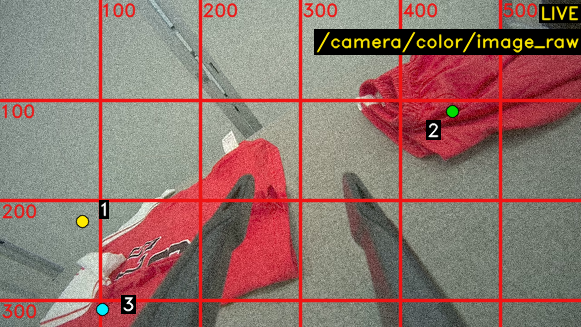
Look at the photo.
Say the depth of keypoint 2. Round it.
19 centimeters.
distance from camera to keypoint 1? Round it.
81 centimeters.
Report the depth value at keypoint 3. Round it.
27 centimeters.
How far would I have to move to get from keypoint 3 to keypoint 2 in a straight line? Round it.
45 centimeters.
